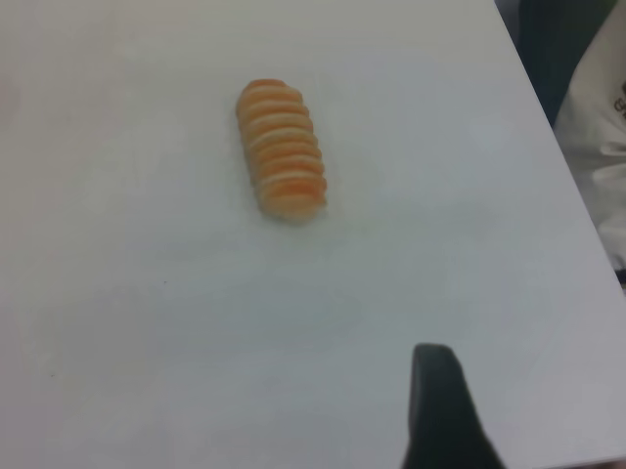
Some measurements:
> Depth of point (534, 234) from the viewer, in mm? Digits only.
495
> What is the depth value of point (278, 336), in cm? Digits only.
44.9
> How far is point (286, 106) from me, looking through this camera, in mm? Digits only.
520
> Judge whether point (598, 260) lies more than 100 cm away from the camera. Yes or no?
No
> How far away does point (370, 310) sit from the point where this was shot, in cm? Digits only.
46.0
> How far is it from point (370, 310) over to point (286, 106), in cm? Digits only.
19.3
